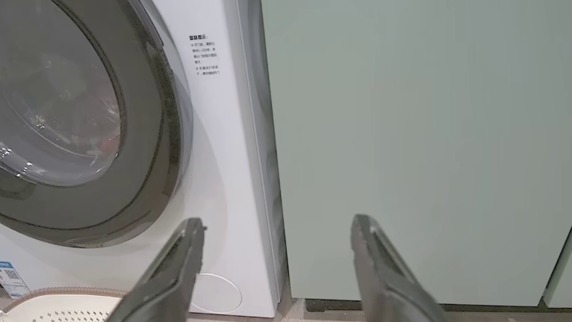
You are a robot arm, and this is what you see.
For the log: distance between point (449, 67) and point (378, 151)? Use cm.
That's roughly 12.9 centimeters.
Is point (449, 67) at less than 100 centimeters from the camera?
yes
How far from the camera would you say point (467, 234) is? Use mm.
Point (467, 234) sits about 534 millimeters away.
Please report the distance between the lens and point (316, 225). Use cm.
Roughly 55.2 centimeters.
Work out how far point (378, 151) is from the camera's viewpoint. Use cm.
48.0 centimeters or so.
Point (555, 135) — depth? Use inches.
The depth is 17.7 inches.
